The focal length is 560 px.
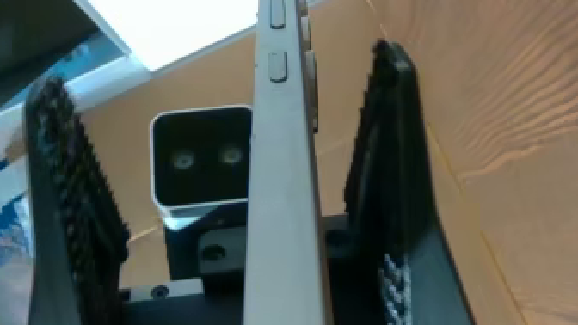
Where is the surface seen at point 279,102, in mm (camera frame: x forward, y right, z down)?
(107, -2, -11)

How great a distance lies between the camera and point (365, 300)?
171mm

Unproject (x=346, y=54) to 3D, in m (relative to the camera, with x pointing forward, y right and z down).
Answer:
(0.835, 0.085, -0.157)

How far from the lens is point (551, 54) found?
17.41 inches

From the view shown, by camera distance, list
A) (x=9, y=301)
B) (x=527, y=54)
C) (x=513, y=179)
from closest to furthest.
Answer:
(x=527, y=54)
(x=513, y=179)
(x=9, y=301)

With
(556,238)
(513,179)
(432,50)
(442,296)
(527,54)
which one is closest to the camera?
(442,296)

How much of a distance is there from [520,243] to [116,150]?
561 millimetres

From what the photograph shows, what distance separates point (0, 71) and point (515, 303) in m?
0.777

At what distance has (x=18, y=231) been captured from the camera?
0.784 m

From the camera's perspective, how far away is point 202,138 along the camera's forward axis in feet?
0.703

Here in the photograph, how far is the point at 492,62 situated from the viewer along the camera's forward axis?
1.800ft

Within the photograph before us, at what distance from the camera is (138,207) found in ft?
2.616

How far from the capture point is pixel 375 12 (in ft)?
2.778

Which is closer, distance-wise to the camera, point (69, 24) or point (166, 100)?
point (69, 24)

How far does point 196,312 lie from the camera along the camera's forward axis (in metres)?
0.162

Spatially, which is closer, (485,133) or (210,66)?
(485,133)

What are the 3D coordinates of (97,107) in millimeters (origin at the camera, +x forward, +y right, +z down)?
(828, -283, -80)

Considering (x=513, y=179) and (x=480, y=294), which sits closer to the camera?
(x=513, y=179)

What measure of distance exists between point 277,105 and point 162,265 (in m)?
0.717

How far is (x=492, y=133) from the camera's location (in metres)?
0.614

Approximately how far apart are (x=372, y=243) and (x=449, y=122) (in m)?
0.605

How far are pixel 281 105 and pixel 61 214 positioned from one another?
5.7 cm

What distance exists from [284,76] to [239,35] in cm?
74.6
